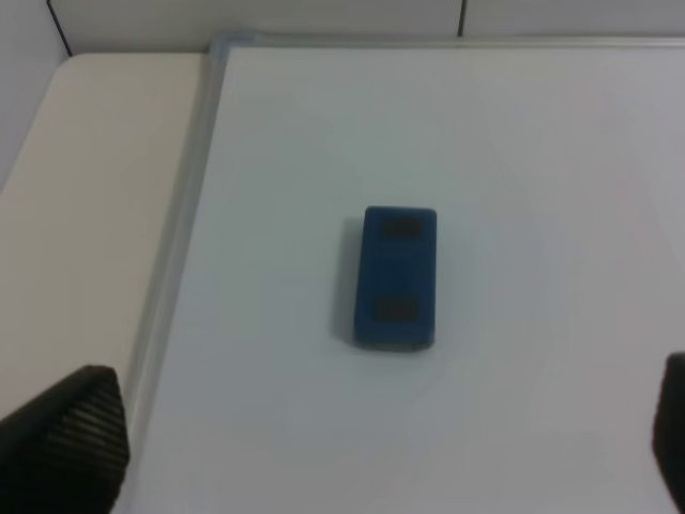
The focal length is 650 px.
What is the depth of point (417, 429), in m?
0.425
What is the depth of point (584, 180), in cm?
52.7
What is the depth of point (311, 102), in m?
0.586
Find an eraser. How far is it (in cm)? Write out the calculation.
Position in the image: (396, 276)
Edges: (392, 350), (399, 207)
Size in pixels = sqrt((399 - 392)**2 + (350 - 207)**2) = 143 px
Physical size ~ 10.9 cm
Depth = focal length * physical size / size in pixels = 650 * 10.9 / 143 = 49.5 cm
